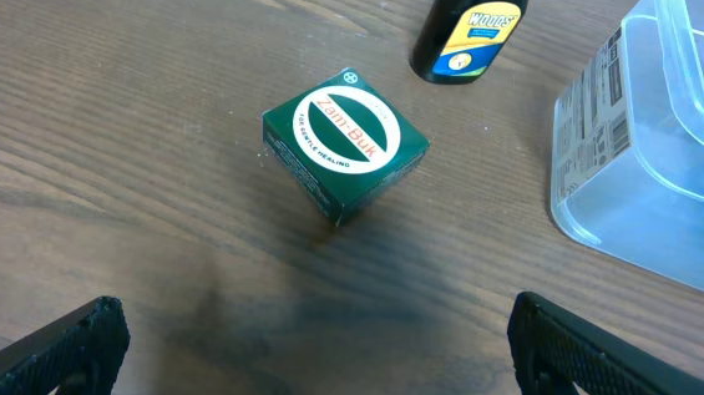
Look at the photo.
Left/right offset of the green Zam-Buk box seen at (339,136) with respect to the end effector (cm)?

Right 1.6 centimeters.

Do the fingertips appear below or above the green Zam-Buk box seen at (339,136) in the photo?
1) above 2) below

2)

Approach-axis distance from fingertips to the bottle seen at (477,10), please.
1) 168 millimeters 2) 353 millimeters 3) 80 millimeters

1)

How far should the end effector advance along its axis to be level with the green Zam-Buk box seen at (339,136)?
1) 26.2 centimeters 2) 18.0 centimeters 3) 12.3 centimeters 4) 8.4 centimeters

3)

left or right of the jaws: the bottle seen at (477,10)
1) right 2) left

1)

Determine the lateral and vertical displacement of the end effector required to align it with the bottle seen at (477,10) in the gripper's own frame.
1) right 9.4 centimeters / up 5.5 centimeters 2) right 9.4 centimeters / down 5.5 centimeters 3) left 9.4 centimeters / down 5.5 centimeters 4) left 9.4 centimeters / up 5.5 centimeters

1)

